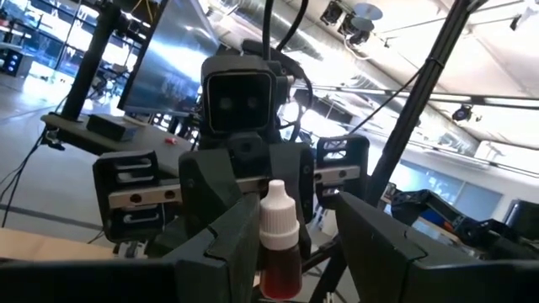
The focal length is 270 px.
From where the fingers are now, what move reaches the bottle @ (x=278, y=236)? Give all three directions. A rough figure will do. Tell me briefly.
Estimate: 0.01 m to the left, 0.01 m down and 0.01 m back.
